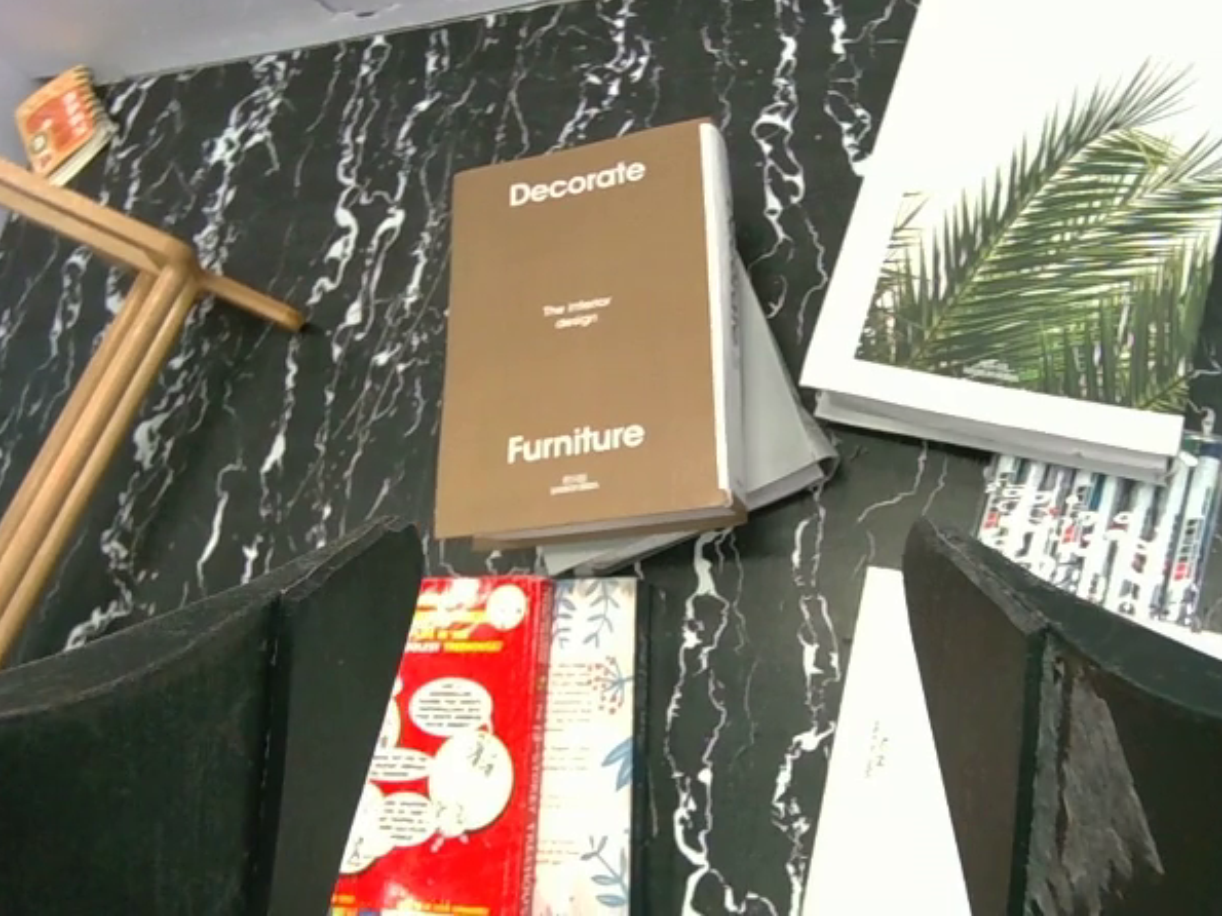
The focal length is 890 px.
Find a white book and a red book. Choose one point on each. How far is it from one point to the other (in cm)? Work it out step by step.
White book: pixel (1017, 294), depth ≈ 42.9 cm
Red book: pixel (442, 832), depth ≈ 44.0 cm
Difference in the image plane ≈ 38.7 cm
Depth difference = 44.0 − 42.9 = 1.1 cm
Distance = √(difference in the image plane² + depth difference²) = √(38.7² + 1.1²) = 38.7 cm
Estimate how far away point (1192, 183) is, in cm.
42.2
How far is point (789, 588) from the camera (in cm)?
46.8
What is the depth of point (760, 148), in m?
0.565
